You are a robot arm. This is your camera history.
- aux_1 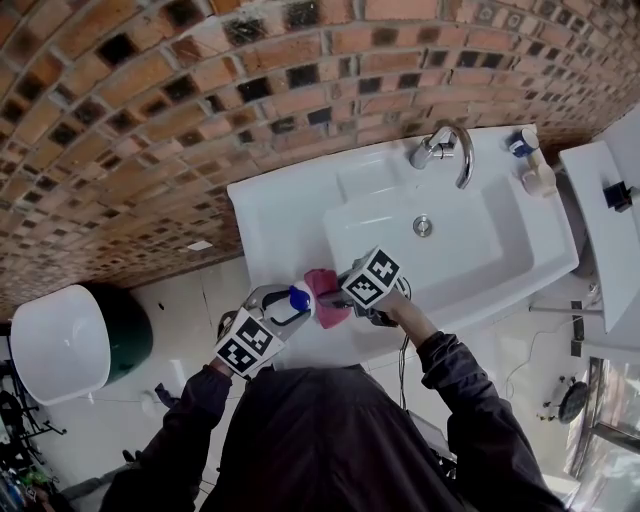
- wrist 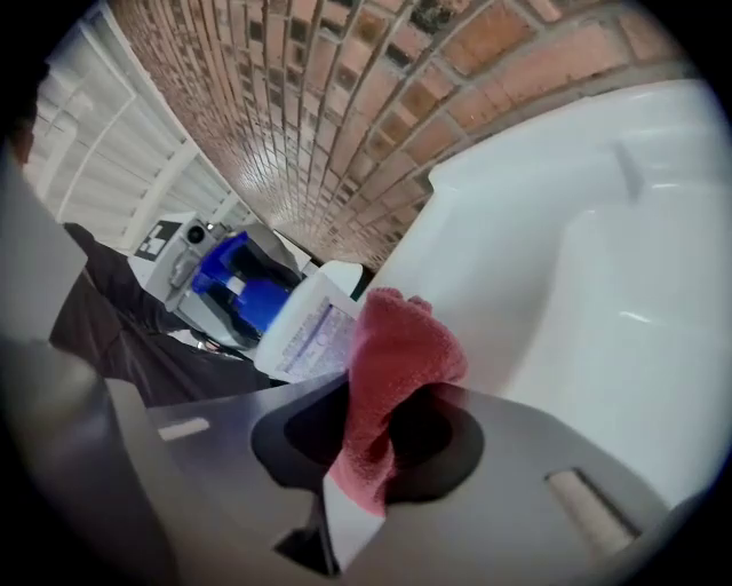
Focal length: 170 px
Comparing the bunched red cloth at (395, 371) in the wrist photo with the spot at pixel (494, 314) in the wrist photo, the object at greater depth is the spot at pixel (494, 314) in the wrist photo.
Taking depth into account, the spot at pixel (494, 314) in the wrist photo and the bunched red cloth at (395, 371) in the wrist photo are 10 centimetres apart.
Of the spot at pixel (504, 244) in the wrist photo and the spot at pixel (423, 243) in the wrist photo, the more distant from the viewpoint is the spot at pixel (423, 243) in the wrist photo.
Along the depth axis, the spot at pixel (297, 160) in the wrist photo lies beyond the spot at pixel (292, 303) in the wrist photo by 43 centimetres.
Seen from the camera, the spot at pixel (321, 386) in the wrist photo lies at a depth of 8 centimetres.
